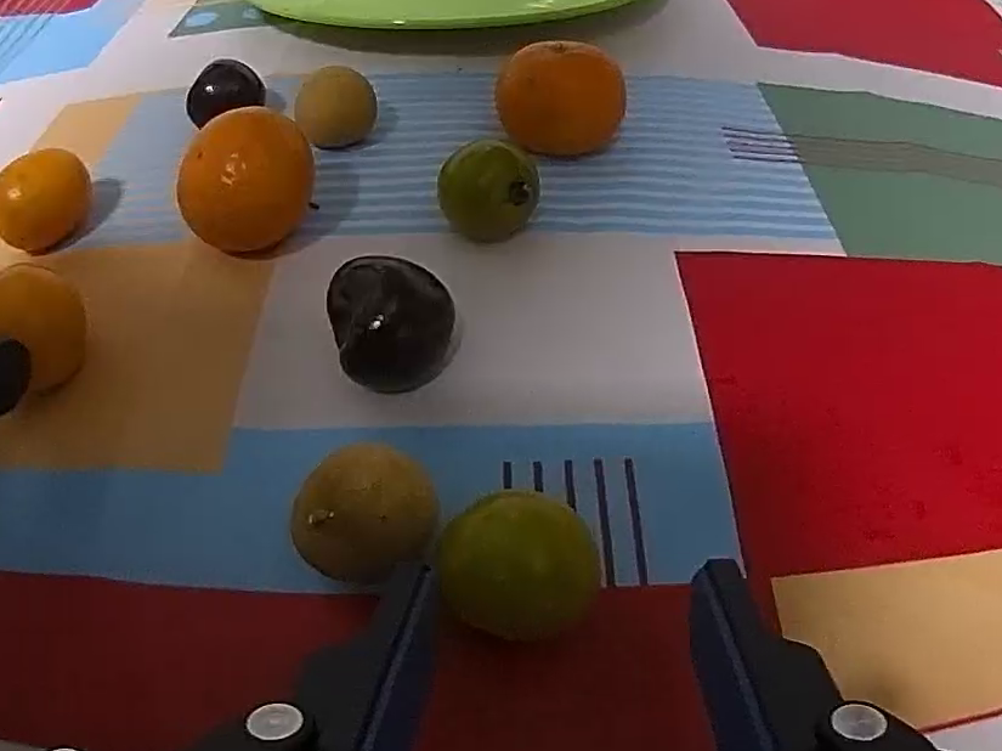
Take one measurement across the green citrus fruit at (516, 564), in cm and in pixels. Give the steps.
Real size ≈ 2.7 cm
Endpoints: (499, 491), (534, 638)
Size in pixels = √((534 − 499)² + (638 − 491)²) = 151 px
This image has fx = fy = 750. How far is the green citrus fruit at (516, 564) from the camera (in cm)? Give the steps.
Distance = focal length × real size / size in pixels = 750 × 2.7 / 151 = 13.4 cm
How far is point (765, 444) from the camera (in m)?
0.17
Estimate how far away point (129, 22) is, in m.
0.31
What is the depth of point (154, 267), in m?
0.19
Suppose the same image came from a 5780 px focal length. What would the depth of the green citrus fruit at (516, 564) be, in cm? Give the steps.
Distance = focal length × real size / size in pixels = 5780 × 2.7 / 151 = 103.4 cm
